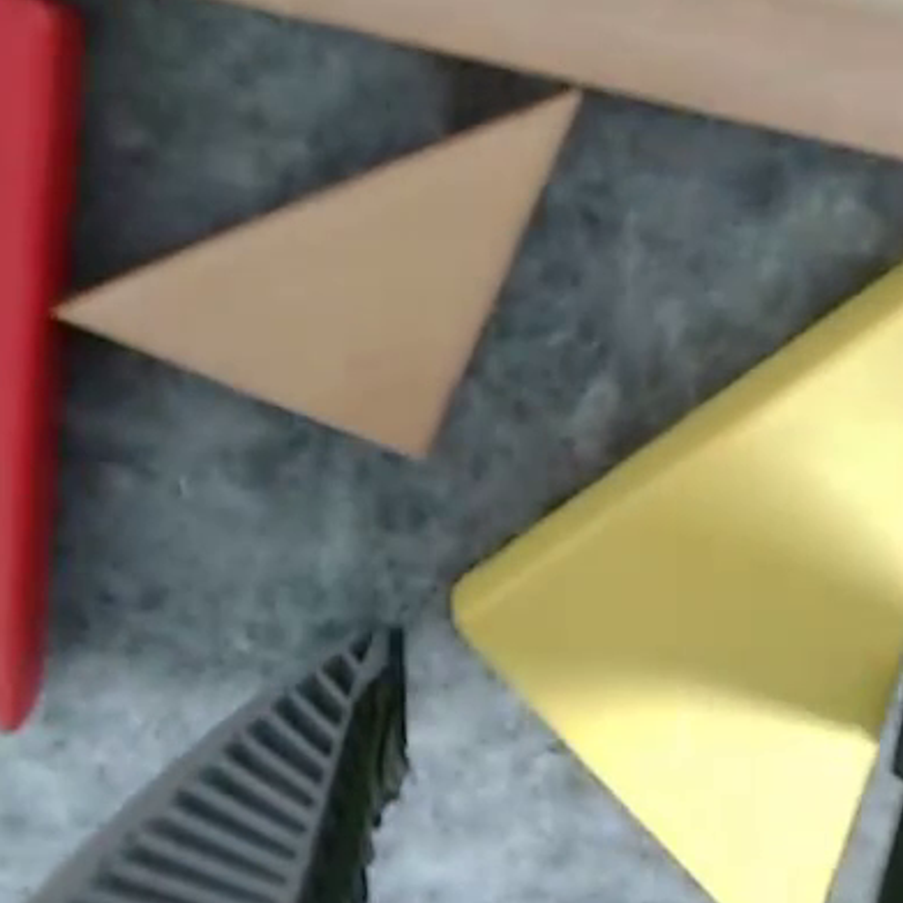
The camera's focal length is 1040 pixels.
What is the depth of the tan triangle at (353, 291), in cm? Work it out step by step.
True span ~ 2.6 cm
Edges: (313, 195), (422, 453)
Apparent span = sqrt((422 - 313)**2 + (453 - 195)**2) = 280 px
Distance = focal length * true span / apparent span = 1040 * 2.6 / 280 = 9.7 cm
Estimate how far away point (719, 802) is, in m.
0.130
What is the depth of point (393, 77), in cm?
9.8
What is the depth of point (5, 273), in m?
0.094
